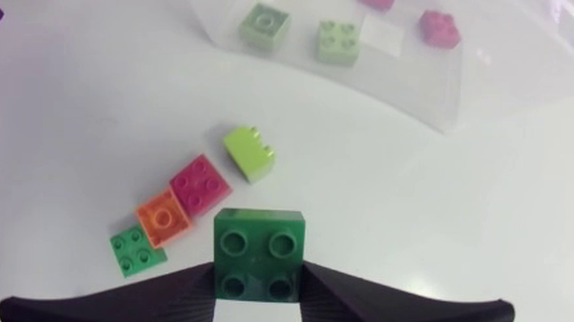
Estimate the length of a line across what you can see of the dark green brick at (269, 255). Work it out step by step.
Physical span ~ 2.9 cm
Edges: (214, 255), (303, 255)
Apparent span = 303 - 214 = 89 px
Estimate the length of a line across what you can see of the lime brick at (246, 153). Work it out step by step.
Physical span ~ 2.3 cm
Edges: (233, 163), (263, 141)
Apparent span = sqrt((263 - 233)**2 + (163 - 141)**2) = 37 px
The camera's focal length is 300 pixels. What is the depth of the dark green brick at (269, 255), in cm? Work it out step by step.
Depth = focal length * physical span / apparent span = 300 * 2.9 / 89 = 9.8 cm
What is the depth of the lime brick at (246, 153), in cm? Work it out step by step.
Depth = focal length * physical span / apparent span = 300 * 2.3 / 37 = 18.6 cm
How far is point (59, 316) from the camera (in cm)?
3.9
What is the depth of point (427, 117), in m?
0.213
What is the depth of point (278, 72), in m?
0.226
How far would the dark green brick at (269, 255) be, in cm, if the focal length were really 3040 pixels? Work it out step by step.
Depth = focal length * physical span / apparent span = 3040 * 2.9 / 89 = 99.1 cm
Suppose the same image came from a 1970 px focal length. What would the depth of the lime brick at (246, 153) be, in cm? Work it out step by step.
Depth = focal length * physical span / apparent span = 1970 * 2.3 / 37 = 122.5 cm
